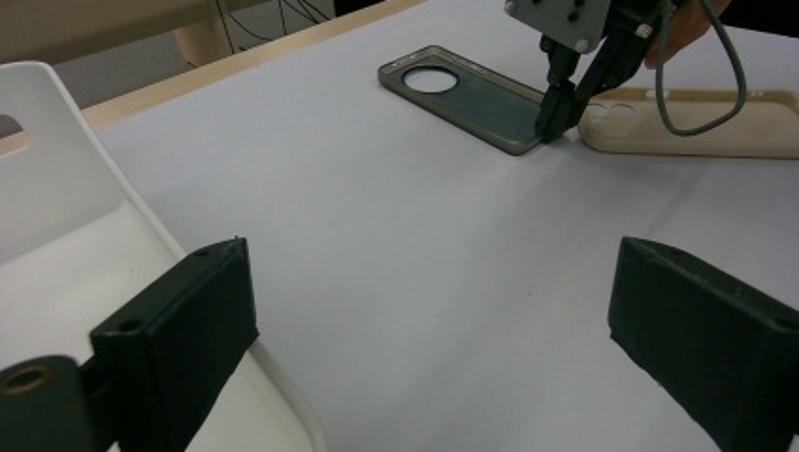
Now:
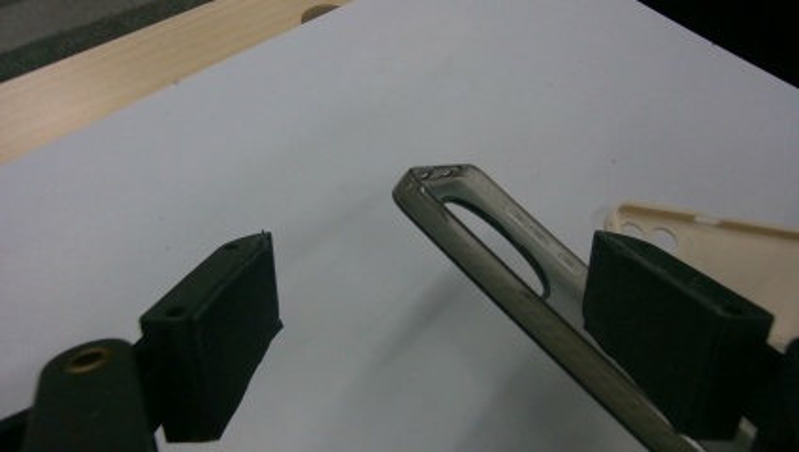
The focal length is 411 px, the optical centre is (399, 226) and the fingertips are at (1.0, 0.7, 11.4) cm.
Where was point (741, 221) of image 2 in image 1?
[685, 88]
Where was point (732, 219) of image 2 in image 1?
[678, 88]
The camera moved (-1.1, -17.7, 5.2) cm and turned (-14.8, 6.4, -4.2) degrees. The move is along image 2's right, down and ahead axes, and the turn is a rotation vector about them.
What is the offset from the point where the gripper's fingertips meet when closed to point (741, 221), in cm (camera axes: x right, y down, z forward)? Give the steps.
Same point in image 1: (685, 88)
Lens distortion: small
Without the rotation = (685, 88) rotated by (14.8, -6.4, 4.2) degrees = (664, -6)
Shift in y = -6 - 221 = -227 px
Pixels from centre = -6 - 226 = -232 px
Depth = (focal length × move down - pixels from centre × move ahead) / shift = (411 × (-17.7) - (-232) × 5.2) / (-227) = (-7274.7 - (-1206.4)) / (-227) = -6068.3 / (-227) = 26.7 cm
Right of the camera ≈ 22.5 cm
Down from the camera ≈ -0.3 cm
From the fingertips = (right, down, depth) - fingertips = (22.5, -0.3, 26.7) - (1.0, 0.7, 11.4) = (21.5, -1.0, 15.3) cm
Would the fingertips close on that exact spot? no
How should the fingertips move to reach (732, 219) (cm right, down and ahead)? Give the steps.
Same point in image 1: (678, 88)
Lens distortion: small
Without the rotation = (678, 88) rotated by (14.8, -6.4, 4.2) degrees = (657, -7)
Shift in y = -7 - 219 = -226 px
Pixels from centre = -7 - 226 = -233 px
Depth = (focal length × move down - pixels from centre × move ahead) / shift = (411 × (-17.7) - (-233) × 5.2) / (-226) = (-7274.7 - (-1211.6)) / (-226) = -6063.1 / (-226) = 26.8 cm
Right of the camera ≈ 22.0 cm
Down from the camera ≈ -0.5 cm
From the fingertips = (right, down, depth) - fingertips = (22.0, -0.5, 26.8) - (1.0, 0.7, 11.4) = (21.0, -1.2, 15.4) cm
Would the fingertips close on that exact spot? no
